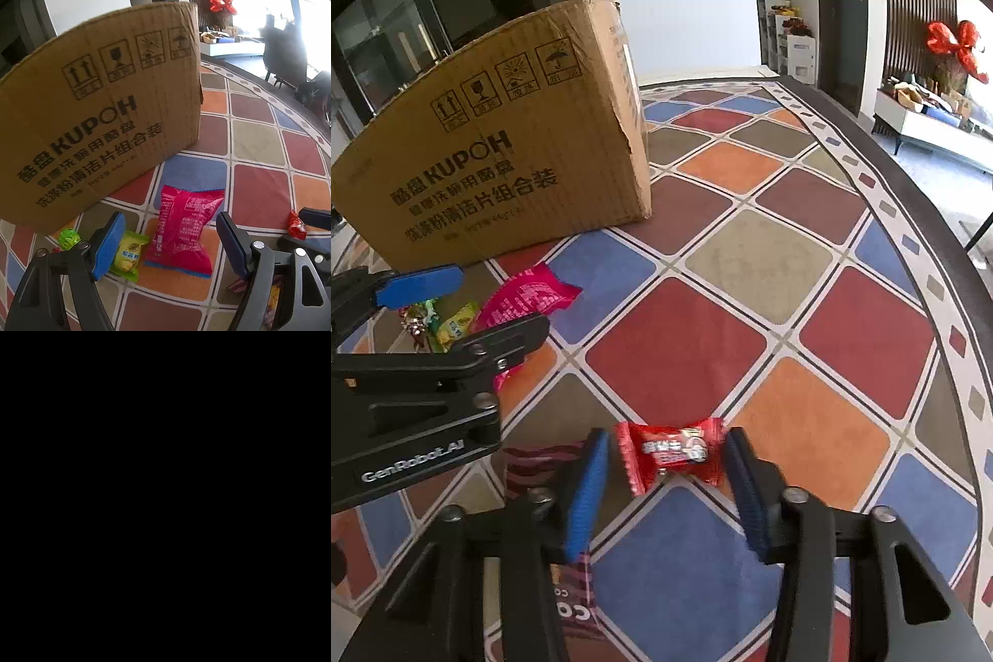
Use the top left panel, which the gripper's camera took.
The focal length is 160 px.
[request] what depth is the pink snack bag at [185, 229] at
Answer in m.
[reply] 0.103 metres
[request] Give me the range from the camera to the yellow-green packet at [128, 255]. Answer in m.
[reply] 0.111 metres
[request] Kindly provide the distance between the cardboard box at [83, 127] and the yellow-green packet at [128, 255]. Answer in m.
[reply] 0.102 metres
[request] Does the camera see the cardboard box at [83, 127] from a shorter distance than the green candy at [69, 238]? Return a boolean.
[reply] True
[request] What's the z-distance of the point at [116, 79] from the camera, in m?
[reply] 0.078 metres
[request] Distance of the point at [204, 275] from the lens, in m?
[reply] 0.095 metres
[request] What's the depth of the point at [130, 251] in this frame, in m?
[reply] 0.113 metres
